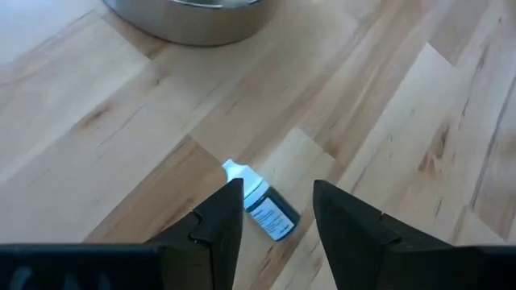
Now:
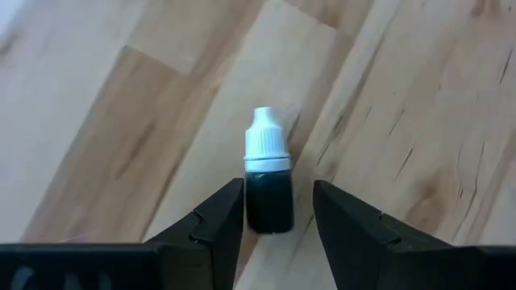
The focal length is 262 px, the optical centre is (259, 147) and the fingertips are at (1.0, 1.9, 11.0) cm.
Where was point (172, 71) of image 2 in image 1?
[216, 161]
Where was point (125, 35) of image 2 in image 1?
[189, 127]
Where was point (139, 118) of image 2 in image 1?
[182, 191]
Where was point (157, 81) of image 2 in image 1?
[203, 167]
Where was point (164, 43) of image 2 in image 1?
[216, 140]
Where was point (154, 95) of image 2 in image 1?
[198, 176]
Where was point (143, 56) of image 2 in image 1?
[197, 146]
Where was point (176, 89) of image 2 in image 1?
[216, 175]
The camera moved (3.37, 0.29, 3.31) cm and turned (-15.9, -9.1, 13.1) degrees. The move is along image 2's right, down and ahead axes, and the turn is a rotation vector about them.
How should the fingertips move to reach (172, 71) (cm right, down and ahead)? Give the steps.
Same point in image 1: (216, 161)
Lens distortion: small
Without the rotation = (216, 161) rotated by (15.9, 9.1, -13.1) degrees = (253, 93)
Shift in x = 253 − 172 = 81 px
Pixels from centre = 253 − 259 = -6 px
Depth = (focal length × move right − pixels from centre × move ahead) ÷ shift = (262 × 3.37 − (-6) × 3.31) ÷ 81 = (882.94 − (-19.86)) ÷ 81 = 902.8 ÷ 81 = 11.1 cm
Right of the camera = (x − centre x) × depth ÷ focal length = (172 − 259) × 11.1 ÷ 262 = -3.7 cm
Down from the camera = (y − centre y) × depth ÷ focal length = (71 − 147) × 11.1 ÷ 262 = -3.2 cm
From the fingertips = (right, down, depth) − fingertips = (-3.7, -3.2, 11.1) − (1.0, 1.9, 11.0) = (-4.7, -5.1, 0.1) cm
Would the fingertips close on that exact spot? no
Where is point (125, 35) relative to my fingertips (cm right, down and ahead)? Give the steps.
Same point in image 1: (189, 127)
Lens distortion: small
Without the rotation = (189, 127) rotated by (15.9, 9.1, -13.1) degrees = (218, 65)
Shift in x = 218 − 125 = 93 px
Pixels from centre = 218 − 259 = -41 px
Depth = (focal length × move right − pixels from centre × move ahead) ÷ shift = (262 × 3.37 − (-41) × 3.31) ÷ 93 = (882.94 − (-135.71)) ÷ 93 = 1018.65 ÷ 93 = 11.0 cm
Right of the camera = (x − centre x) × depth ÷ focal length = (125 − 259) × 11.0 ÷ 262 = -5.6 cm
Down from the camera = (y − centre y) × depth ÷ focal length = (35 − 147) × 11.0 ÷ 262 = -4.7 cm
From the fingertips = (right, down, depth) − fingertips = (-5.6, -4.7, 11.0) − (1.0, 1.9, 11.0) = (-6.6, -6.6, 0.0) cm
Would the fingertips close on that exact spot? no
